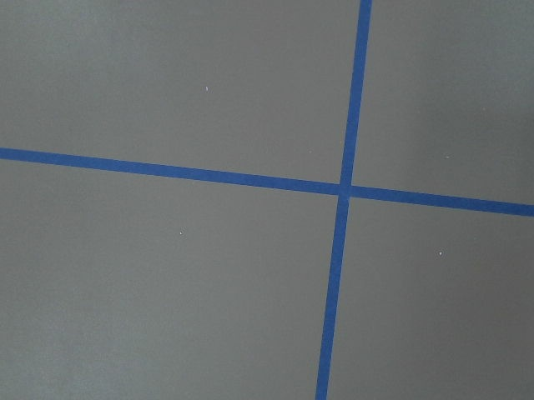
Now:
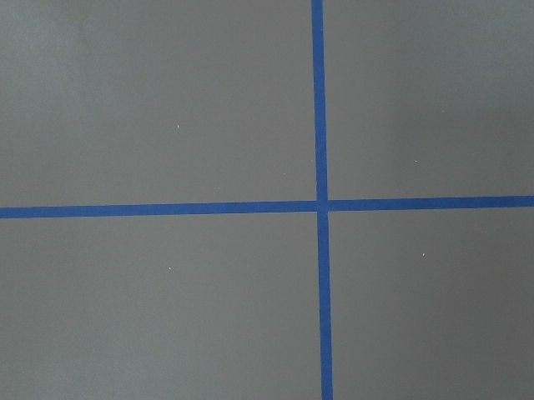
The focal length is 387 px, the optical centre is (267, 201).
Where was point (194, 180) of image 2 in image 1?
[217, 147]
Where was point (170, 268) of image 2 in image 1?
[181, 233]
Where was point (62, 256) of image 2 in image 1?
[72, 206]
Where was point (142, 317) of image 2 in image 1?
[146, 279]
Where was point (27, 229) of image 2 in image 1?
[39, 174]
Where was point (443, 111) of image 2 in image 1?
[483, 109]
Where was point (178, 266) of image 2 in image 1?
[190, 232]
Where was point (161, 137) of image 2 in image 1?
[188, 98]
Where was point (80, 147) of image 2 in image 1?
[103, 96]
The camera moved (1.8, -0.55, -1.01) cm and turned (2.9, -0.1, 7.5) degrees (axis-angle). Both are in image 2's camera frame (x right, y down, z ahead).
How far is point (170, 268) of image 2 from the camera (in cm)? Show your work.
In image 1: (181, 233)
Lens distortion: small
Without the rotation = (181, 233) rotated by (-2.9, 0.1, -7.5) degrees = (187, 264)
Disparity in x = 187 - 170 = 17 px
Pixels from centre = 187 - 267 = -80 px
Depth = (focal length * move right - pixels from centre * move ahead) / disparity = (387 * 1.8 - (-80) * (-1.01)) / 17 = (696.6 - 80.8) / 17 = 615.8 / 17 = 36.2 cm
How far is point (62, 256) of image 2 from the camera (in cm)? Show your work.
In image 1: (72, 206)
Lens distortion: small
Without the rotation = (72, 206) rotated by (-2.9, 0.1, -7.5) degrees = (76, 251)
Disparity in x = 76 - 62 = 14 px
Pixels from centre = 76 - 267 = -191 px
Depth = (focal length * move right - pixels from centre * move ahead) / disparity = (387 * 1.8 - (-191) * (-1.01)) / 14 = (696.6 - 192.91) / 14 = 503.69 / 14 = 36.0 cm
